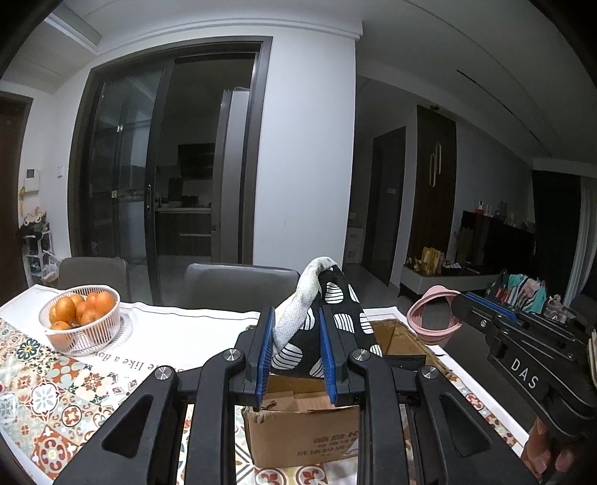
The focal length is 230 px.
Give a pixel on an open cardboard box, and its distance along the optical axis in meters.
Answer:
[309,429], 0.169 meters

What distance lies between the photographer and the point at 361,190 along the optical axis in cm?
354.6

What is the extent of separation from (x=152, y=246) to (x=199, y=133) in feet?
7.831

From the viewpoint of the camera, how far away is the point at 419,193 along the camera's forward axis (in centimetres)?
222.4

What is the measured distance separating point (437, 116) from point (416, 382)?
3.082m

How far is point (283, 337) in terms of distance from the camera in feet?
0.345

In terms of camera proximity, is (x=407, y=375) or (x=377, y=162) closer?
(x=407, y=375)

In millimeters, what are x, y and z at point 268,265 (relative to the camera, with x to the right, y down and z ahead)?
(-174, 73, 1434)

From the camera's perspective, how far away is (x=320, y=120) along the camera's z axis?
1243 millimetres

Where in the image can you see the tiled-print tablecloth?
(48,391)

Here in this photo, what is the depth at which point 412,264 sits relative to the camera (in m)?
2.304

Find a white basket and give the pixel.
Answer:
[80, 324]

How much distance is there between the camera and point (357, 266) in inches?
140.29

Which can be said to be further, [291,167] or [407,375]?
[291,167]

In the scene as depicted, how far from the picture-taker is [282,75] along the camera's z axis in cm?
112.6

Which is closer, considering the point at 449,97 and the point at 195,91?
the point at 449,97

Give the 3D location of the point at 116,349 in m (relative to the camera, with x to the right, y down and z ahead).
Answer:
(-0.394, 0.210, 0.358)

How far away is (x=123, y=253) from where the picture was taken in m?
1.375

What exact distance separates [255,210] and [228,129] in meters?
0.642

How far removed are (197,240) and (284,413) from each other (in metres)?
3.316
